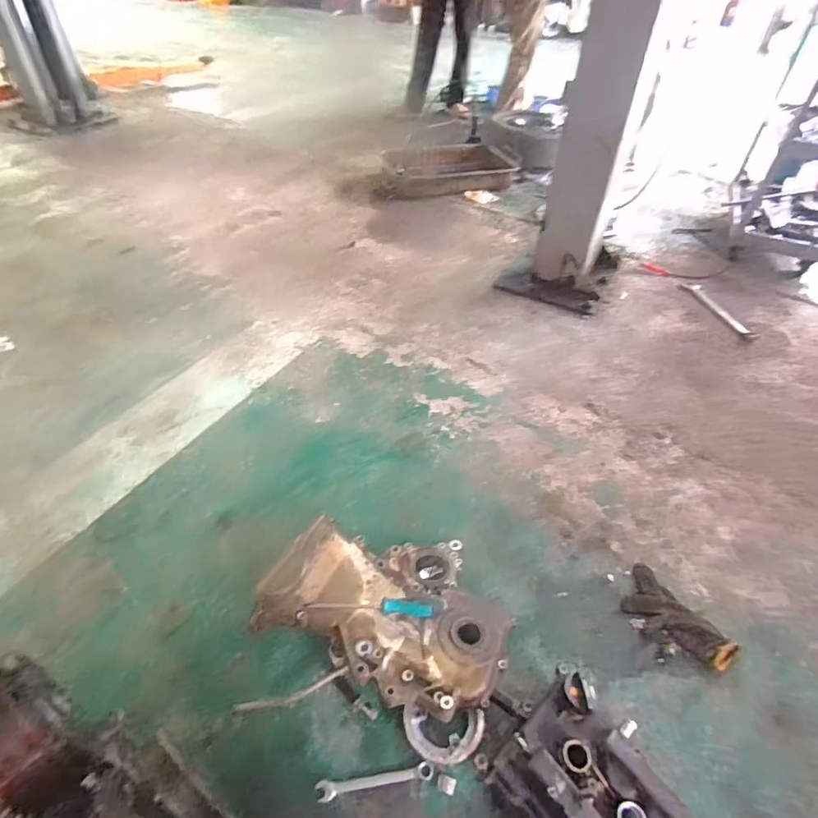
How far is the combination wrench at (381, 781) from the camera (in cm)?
71.5
